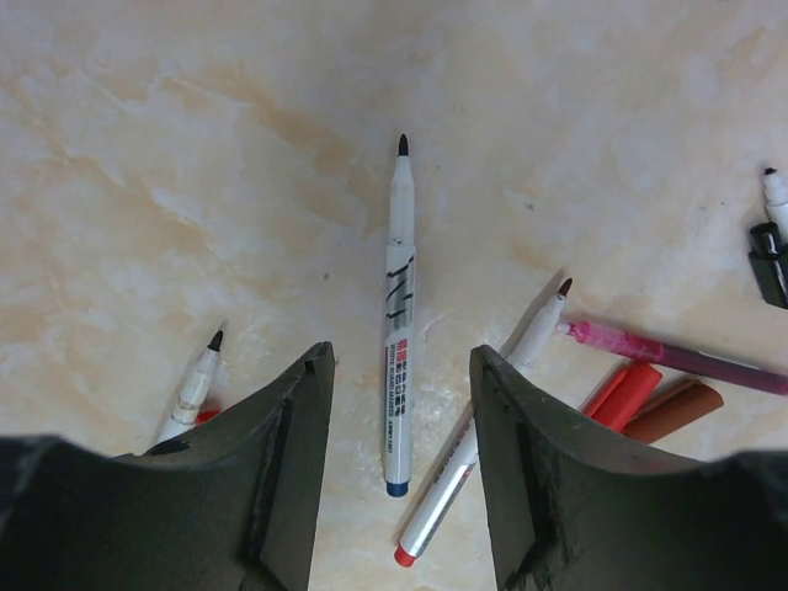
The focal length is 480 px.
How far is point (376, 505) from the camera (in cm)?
19.8
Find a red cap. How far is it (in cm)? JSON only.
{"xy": [622, 397], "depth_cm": 18.8}
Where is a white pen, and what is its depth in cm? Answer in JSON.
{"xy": [400, 251], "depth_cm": 16.9}
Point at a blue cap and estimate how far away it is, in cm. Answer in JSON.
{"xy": [395, 489], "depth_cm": 18.7}
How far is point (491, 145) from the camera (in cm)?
16.5
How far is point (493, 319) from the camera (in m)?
0.182
